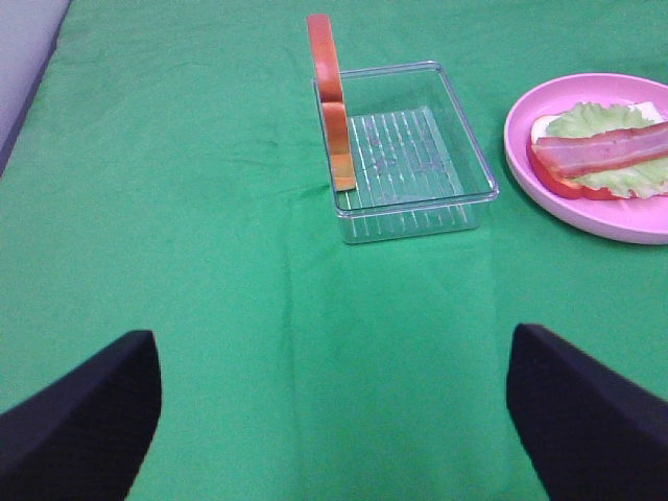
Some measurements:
How far must the end effector move forward until its tips are level with the plate at (637, 221)?
Approximately 30.8 cm.
How far to the left or right of where the gripper is pointing is the plate at (637, 221)?
Right 26.2 cm.
